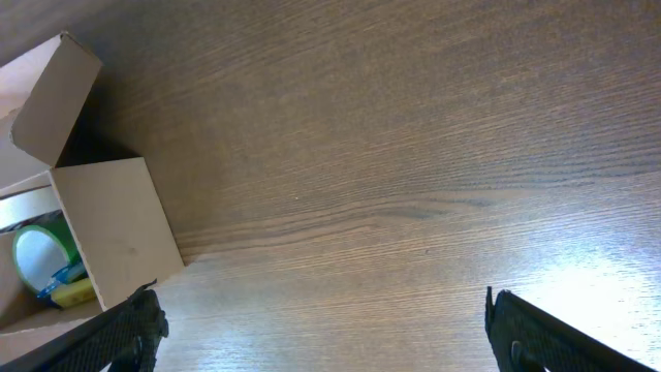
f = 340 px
1. On which side of the green tape roll @ (x=44, y=244) do the gripper's jaws appear in the photo, left or right?
right
2. Seen in this image, does the box @ (x=106, y=197) lie right or left of the gripper?
left
